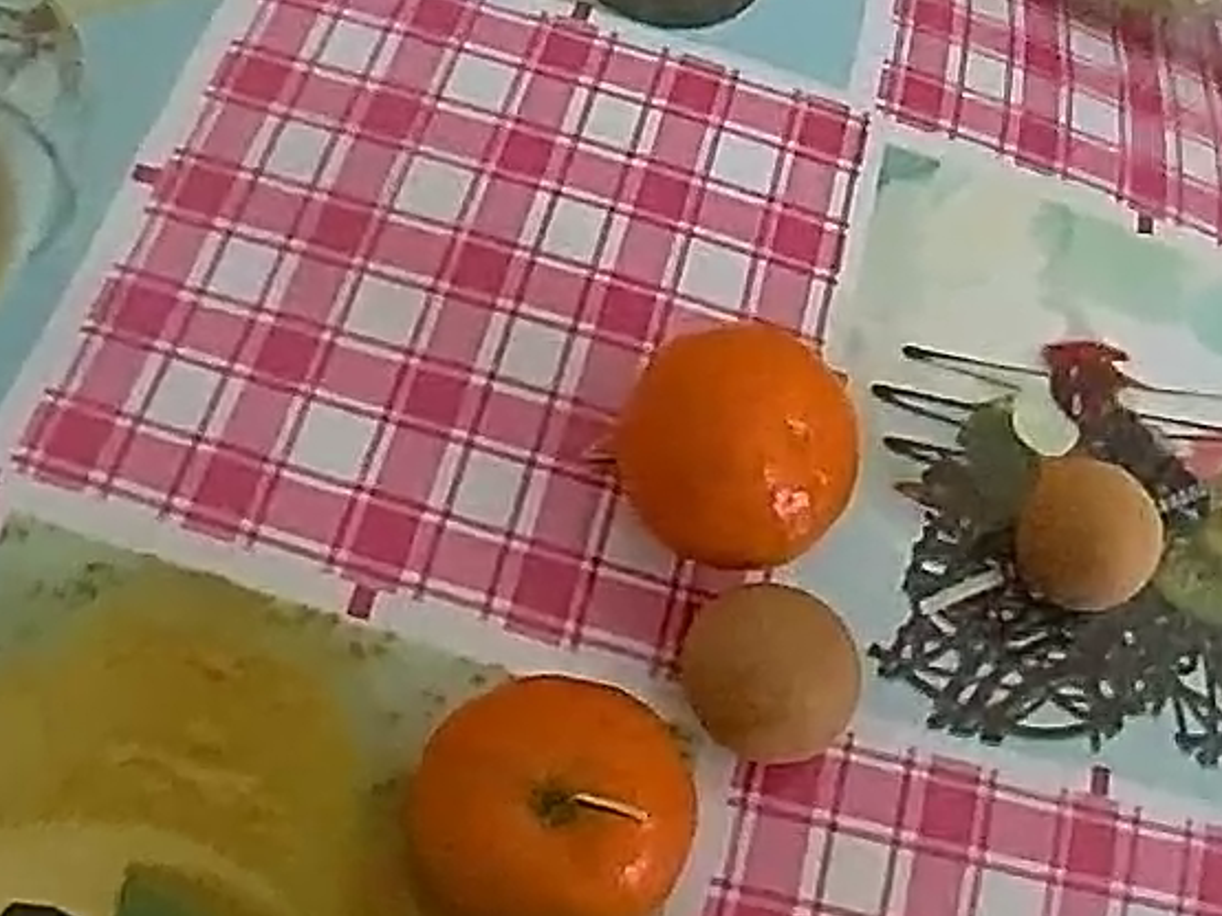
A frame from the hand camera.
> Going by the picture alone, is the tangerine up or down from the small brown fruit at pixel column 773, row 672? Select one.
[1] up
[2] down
[2]
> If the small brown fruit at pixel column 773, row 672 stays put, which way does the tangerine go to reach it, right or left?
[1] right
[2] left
[1]
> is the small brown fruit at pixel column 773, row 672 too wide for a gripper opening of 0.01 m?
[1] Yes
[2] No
[1]
